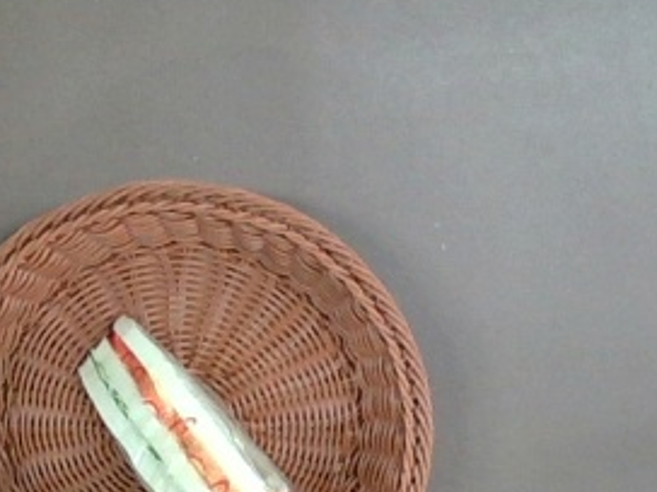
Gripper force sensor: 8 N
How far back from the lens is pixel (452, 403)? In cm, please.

The camera is separated from pixel (452, 403) by 59.2 centimetres.

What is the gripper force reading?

8 N

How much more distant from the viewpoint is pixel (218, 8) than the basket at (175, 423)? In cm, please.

Pixel (218, 8) sits deeper in the scene than the basket at (175, 423), by 7.6 centimetres.

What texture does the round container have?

It has a woven, wicker-like texture.

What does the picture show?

A round brown wicker basket on a plain grey surface holds a pale green and white item with red-orange markings.

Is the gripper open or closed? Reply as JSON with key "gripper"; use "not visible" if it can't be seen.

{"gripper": "not visible"}

